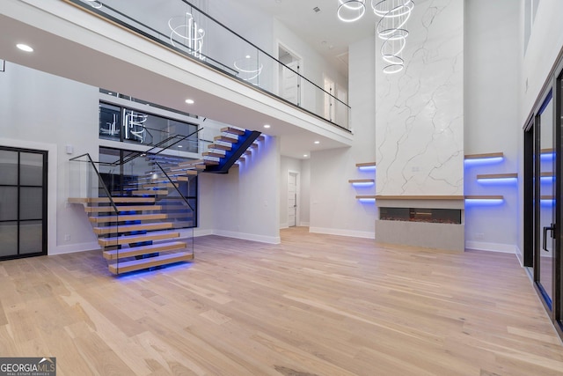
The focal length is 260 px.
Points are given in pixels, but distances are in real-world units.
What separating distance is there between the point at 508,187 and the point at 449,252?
83.5 inches

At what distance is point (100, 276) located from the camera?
4344 mm

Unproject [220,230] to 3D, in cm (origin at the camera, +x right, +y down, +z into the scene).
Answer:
(-212, 146, 895)

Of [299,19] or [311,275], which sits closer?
[311,275]

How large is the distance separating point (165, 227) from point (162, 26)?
21.3 feet

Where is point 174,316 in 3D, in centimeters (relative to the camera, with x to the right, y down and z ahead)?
(-118, 142, 286)

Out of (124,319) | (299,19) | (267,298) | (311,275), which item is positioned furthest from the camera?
(299,19)

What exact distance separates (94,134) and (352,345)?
7.48 m

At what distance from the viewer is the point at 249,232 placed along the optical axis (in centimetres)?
795

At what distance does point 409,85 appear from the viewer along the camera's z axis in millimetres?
7234

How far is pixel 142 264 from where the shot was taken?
457cm

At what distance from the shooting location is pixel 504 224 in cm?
625

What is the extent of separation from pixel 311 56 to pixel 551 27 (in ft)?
24.7

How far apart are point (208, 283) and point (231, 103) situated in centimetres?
318

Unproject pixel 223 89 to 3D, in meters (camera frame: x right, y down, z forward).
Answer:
(-1.04, -1.75, 4.60)

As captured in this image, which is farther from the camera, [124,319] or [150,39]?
[150,39]

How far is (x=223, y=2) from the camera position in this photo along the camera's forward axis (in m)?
7.21

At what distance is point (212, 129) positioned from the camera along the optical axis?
8.01 m

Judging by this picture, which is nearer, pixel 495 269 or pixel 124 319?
pixel 124 319

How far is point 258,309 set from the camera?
3.03m

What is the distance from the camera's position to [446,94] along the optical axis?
21.9 ft

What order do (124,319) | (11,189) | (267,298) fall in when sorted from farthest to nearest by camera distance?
(11,189), (267,298), (124,319)

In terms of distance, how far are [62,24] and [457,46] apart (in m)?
8.00
